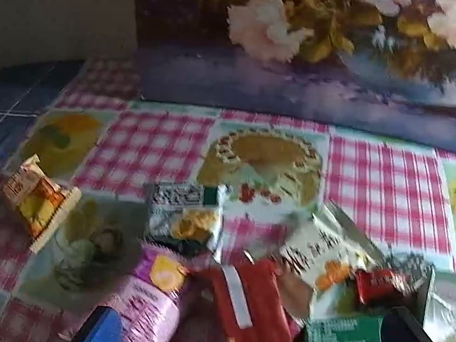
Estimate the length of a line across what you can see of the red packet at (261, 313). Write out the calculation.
Real size ~ 4.0 cm
Edges: (221, 323), (283, 309)
Size in the image = sqrt((283 - 221)**2 + (323 - 309)**2) = 64 px
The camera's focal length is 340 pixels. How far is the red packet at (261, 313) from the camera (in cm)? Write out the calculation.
Depth = focal length * real size / size in the image = 340 * 4.0 / 64 = 21.2 cm
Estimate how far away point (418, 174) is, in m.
0.32
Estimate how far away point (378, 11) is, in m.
0.27
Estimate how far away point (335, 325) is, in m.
0.21
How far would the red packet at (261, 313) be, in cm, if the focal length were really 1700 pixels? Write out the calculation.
Depth = focal length * real size / size in the image = 1700 * 4.0 / 64 = 106.2 cm
